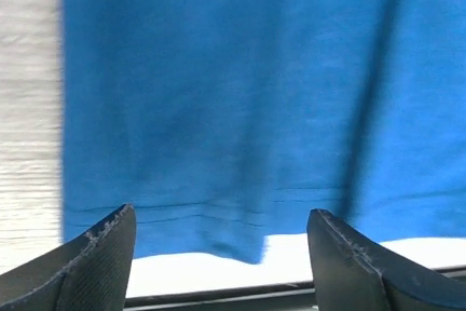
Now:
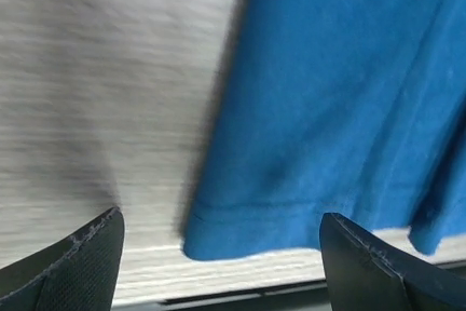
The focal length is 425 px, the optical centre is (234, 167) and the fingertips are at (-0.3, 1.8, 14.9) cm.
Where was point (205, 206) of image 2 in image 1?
[71, 210]
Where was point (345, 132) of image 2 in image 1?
[208, 132]
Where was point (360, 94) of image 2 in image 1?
[215, 93]
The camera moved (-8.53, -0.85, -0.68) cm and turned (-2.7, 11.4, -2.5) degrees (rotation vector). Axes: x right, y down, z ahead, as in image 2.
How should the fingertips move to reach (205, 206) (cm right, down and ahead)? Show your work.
Match in image 1: (71, 210)
Lens distortion: small
With the camera's turn undone = (71, 210) rotated by (2.7, -11.4, 2.5) degrees = (-36, 183)
Parallax in x = -36 - 205 = -241 px
Pixels from centre = -36 - 234 = -270 px
Depth = (focal length * move right - pixels from centre * move ahead) / parallax = (425 * (-8.53) - (-270) * (-0.68)) / (-241) = (-3625.25 - 183.6) / (-241) = -3808.85 / (-241) = 15.8 cm
Right of the camera = (x - centre x) * depth / focal length = (205 - 234) * 15.8 / 425 = -1.1 cm
Down from the camera = (y - centre y) * depth / focal length = (206 - 167) * 15.8 / 425 = 1.4 cm
Offset = (right, down, depth) - fingertips = (-1.1, 1.4, 15.8) - (-0.3, 1.8, 14.9) = (-0.8, -0.4, 0.9) cm
Would the fingertips close on that exact spot? maybe
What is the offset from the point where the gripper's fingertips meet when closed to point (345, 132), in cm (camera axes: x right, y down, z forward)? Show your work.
Match in image 1: (208, 132)
Lens distortion: small
With the camera's turn undone = (208, 132) rotated by (2.7, -11.4, 2.5) degrees = (123, 107)
Parallax in x = 123 - 345 = -222 px
Pixels from centre = 123 - 234 = -111 px
Depth = (focal length * move right - pixels from centre * move ahead) / parallax = (425 * (-8.53) - (-111) * (-0.68)) / (-222) = (-3625.25 - 75.48) / (-222) = -3700.73 / (-222) = 16.7 cm
Right of the camera = (x - centre x) * depth / focal length = (345 - 234) * 16.7 / 425 = 4.4 cm
Down from the camera = (y - centre y) * depth / focal length = (132 - 167) * 16.7 / 425 = -1.4 cm
Offset = (right, down, depth) - fingertips = (4.4, -1.4, 16.7) - (-0.3, 1.8, 14.9) = (4.7, -3.2, 1.8) cm
Would the fingertips close on that exact spot? no
